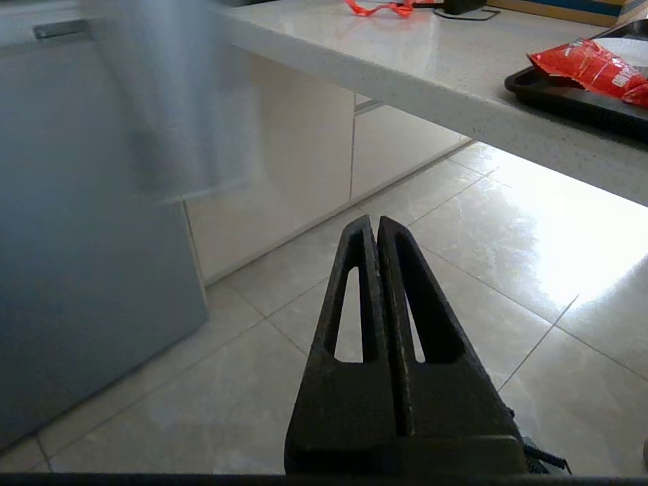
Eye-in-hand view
Pixel 86,355 and pixel 357,125 differ in depth, and the closer of them is pixel 86,355.
Of pixel 154,158 and the floor seen at 511,269, the one farther from the camera is the floor seen at 511,269.
The front-to-back separation from pixel 58,43 back to pixel 201,400 is 368 mm.
The segment joining pixel 357,125 and the floor seen at 511,269 has a length of 679 mm.
